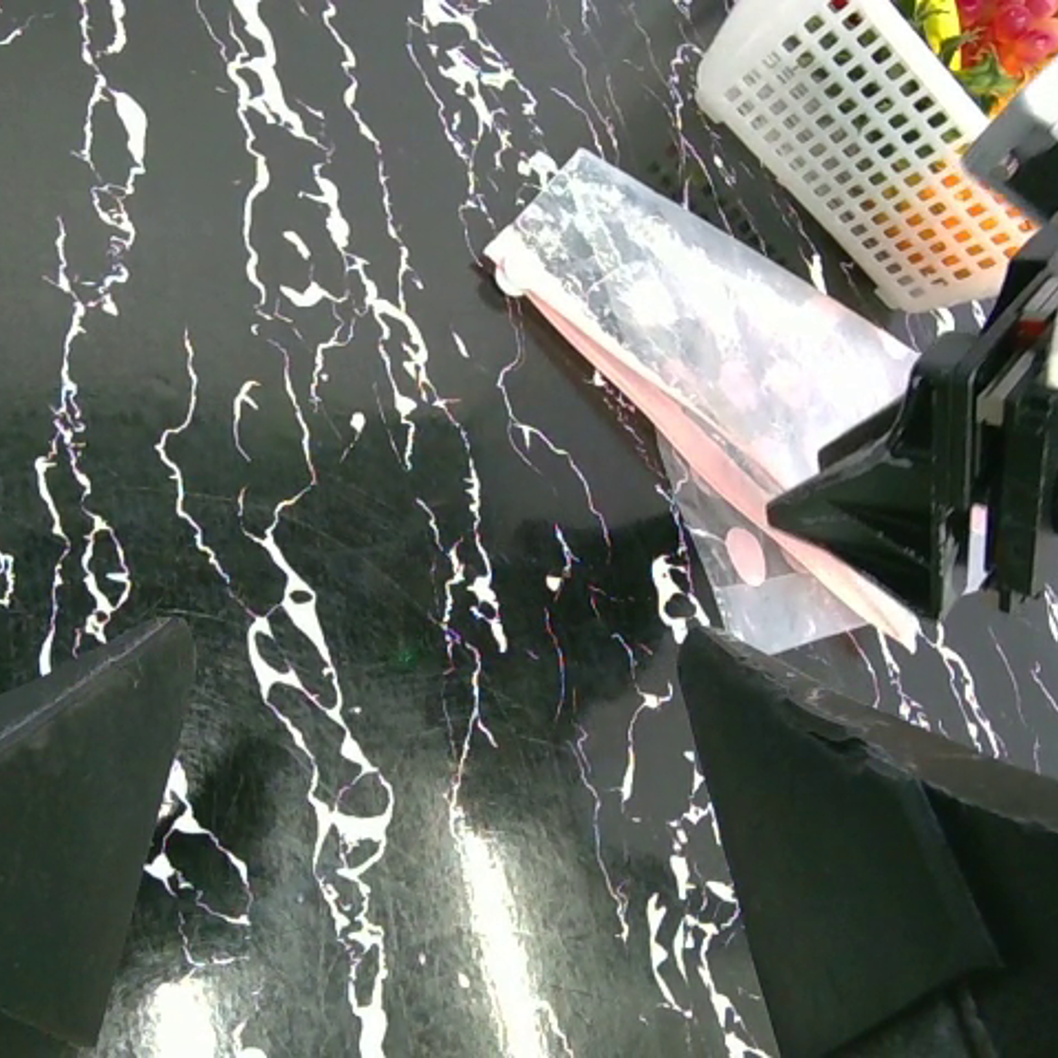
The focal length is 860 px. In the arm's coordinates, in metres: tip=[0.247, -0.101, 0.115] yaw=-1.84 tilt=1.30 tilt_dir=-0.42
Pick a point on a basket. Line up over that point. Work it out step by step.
Basket: at (827, 87)
Going straight down, the gripper lands at: (240, 737)
Error right in the picture ≈ 0.237 m
Error up in the picture ≈ 0.326 m
Picture right, in the arm's axes = (cos(yaw), sin(yaw)) = (cos(-1.84), sin(-1.84)) = (-0.266, -0.964)
Picture up, in the arm's axes = (-sin(yaw), cos(yaw)) = (0.964, -0.266)
Move = error right × picture right + error up × picture up = 0.237 × (-0.266, -0.964) + 0.326 × (0.964, -0.266) = (0.251, -0.315) m
Target = tip + move = (0.247, -0.101) + (0.251, -0.315) = (0.498, -0.416) m
Distance to move = √(0.251² + (-0.315)²) = 0.403 m
Lined up before moving (within 0.02 m)? 0.403 ≥ 0.02, so no
